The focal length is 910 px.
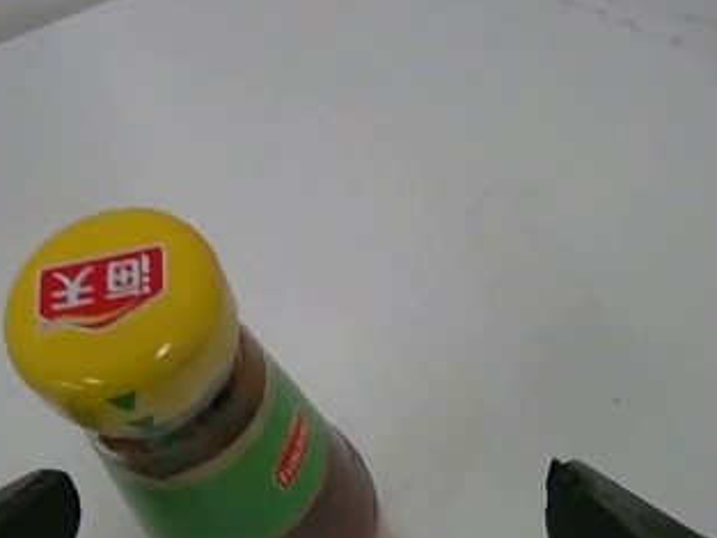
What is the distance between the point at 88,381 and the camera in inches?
4.75

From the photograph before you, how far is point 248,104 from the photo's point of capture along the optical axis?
40.9cm

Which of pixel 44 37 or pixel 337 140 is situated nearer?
pixel 337 140

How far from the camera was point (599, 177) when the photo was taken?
14.04 inches

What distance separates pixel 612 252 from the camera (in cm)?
33.7

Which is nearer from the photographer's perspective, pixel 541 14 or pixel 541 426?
pixel 541 426

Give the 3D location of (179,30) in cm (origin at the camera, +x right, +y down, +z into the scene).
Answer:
(-8.6, -11.3, 44.5)

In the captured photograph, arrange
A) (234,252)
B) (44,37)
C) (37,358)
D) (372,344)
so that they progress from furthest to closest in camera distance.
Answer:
(44,37) → (234,252) → (372,344) → (37,358)

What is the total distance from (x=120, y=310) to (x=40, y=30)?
0.383m

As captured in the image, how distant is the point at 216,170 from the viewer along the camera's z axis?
390 mm

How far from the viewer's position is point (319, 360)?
0.329 metres

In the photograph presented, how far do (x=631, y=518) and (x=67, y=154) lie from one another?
0.351 m

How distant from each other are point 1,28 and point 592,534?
438mm

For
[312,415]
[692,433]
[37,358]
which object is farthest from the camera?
[692,433]

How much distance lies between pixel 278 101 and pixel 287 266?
0.291 ft

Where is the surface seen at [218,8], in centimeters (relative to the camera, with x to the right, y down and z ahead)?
(-6.7, -12.4, 44.9)

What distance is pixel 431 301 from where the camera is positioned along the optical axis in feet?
1.105

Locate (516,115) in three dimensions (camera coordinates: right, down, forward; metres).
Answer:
(0.065, -0.062, 0.381)

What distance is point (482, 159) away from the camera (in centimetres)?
37.1

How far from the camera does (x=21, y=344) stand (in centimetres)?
12.5

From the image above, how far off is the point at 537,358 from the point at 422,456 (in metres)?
0.054

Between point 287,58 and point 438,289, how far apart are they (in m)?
0.145

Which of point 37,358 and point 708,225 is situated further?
point 708,225
